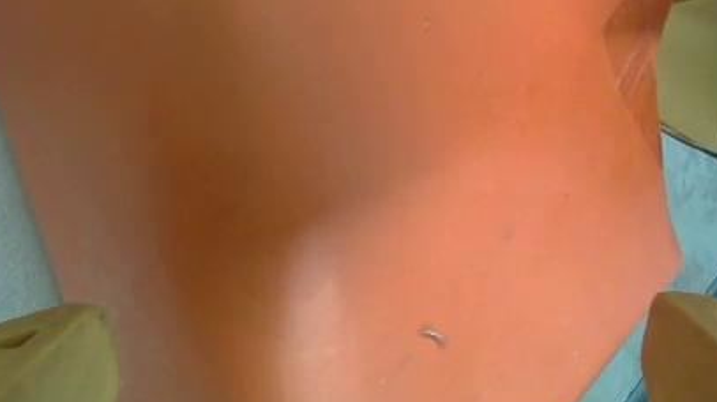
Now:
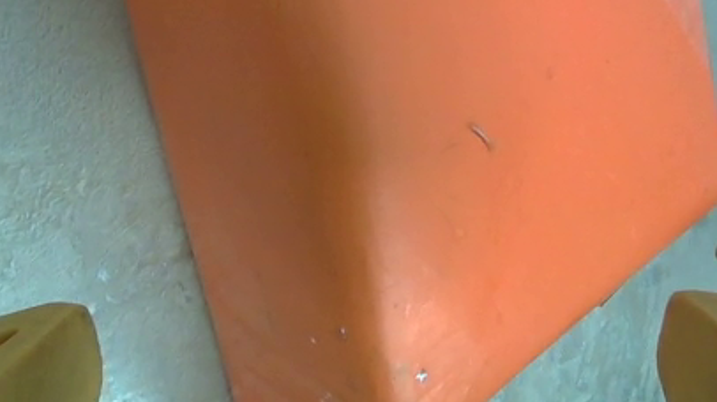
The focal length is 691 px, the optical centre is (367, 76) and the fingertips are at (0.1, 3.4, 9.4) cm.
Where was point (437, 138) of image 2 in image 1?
[388, 360]
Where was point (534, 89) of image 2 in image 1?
[491, 259]
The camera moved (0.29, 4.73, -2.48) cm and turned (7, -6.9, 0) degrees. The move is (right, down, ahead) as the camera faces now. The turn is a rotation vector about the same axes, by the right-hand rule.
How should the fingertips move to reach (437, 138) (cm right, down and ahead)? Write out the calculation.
In image 1: (388, 360)
Lens distortion: small
Without the rotation = (388, 360) rotated by (-7, 6.9, 0) degrees = (476, 469)
Disparity in y = 469 - 138 = 331 px
Pixels from centre = 469 - 76 = 393 px
Depth = (focal length * move down - pixels from centre * move ahead) / disparity = (691 * 4.73 - 393 * (-2.48)) / 331 = (3268.43 - (-974.64)) / 331 = 4243.07 / 331 = 12.8 cm
Right of the camera = (x - centre x) * depth / focal length = (437 - 367) * 12.8 / 691 = 1.3 cm
Down from the camera = (y - centre y) * depth / focal length = (138 - 76) * 12.8 / 691 = 1.1 cm
Offset = (right, down, depth) - fingertips = (1.3, 1.1, 12.8) - (0.1, 3.4, 9.4) = (1.2, -2.3, 3.4) cm
Would the fingertips close on that exact spot? no
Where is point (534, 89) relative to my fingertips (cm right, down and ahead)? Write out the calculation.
In image 1: (491, 259)
Lens distortion: small
Without the rotation = (491, 259) rotated by (-7, 6.9, 0) degrees = (587, 360)
Disparity in y = 360 - 89 = 271 px
Pixels from centre = 360 - 76 = 284 px
Depth = (focal length * move down - pixels from centre * move ahead) / disparity = (691 * 4.73 - 284 * (-2.48)) / 271 = (3268.43 - (-704.32)) / 271 = 3972.75 / 271 = 14.7 cm
Right of the camera = (x - centre x) * depth / focal length = (534 - 367) * 14.7 / 691 = 3.6 cm
Down from the camera = (y - centre y) * depth / focal length = (89 - 76) * 14.7 / 691 = 0.3 cm
Offset = (right, down, depth) - fingertips = (3.6, 0.3, 14.7) - (0.1, 3.4, 9.4) = (3.5, -3.1, 5.3) cm
Would the fingertips close on that exact spot? no
